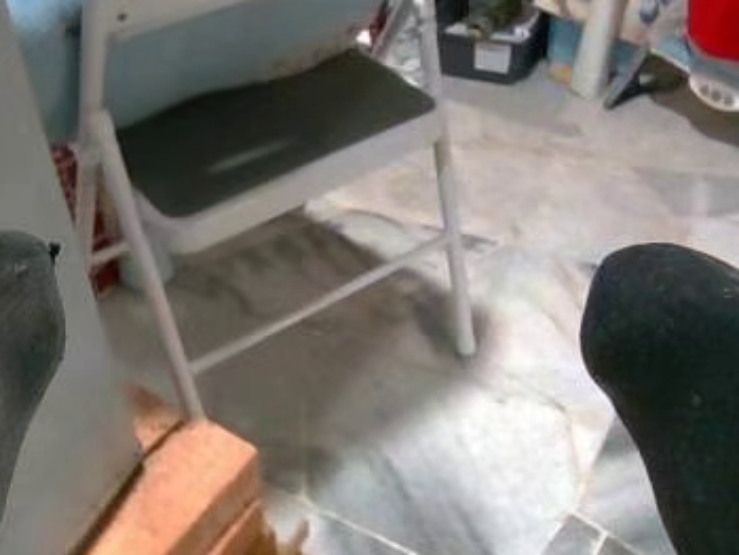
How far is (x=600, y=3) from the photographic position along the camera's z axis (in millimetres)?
1660

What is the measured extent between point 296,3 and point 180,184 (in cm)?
22.4

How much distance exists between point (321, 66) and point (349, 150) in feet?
0.541

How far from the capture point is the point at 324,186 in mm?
927

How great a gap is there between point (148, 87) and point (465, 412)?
1.921 ft

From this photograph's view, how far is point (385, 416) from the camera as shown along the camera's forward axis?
1145 mm

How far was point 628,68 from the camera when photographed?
170.1 cm

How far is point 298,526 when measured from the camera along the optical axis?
974mm

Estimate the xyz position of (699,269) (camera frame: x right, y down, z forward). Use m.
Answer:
(0.035, -0.001, 0.095)

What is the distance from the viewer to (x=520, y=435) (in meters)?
1.124

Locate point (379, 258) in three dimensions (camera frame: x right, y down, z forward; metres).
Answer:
(0.012, -0.032, 1.392)

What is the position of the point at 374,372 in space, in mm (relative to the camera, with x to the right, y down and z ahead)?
(5, 130, 1203)

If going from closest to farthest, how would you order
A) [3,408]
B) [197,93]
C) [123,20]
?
[3,408] → [123,20] → [197,93]

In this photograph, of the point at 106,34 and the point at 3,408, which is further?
the point at 106,34

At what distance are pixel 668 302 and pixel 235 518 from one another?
827 millimetres

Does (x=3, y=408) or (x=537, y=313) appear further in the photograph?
(x=537, y=313)

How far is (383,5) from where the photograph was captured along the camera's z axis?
103.7 centimetres

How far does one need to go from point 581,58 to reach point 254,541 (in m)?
1.225

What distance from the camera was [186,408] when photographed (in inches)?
37.58

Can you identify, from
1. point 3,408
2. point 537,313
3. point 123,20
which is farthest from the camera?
point 537,313

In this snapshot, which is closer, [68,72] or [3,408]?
[3,408]

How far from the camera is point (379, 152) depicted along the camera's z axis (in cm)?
95.8
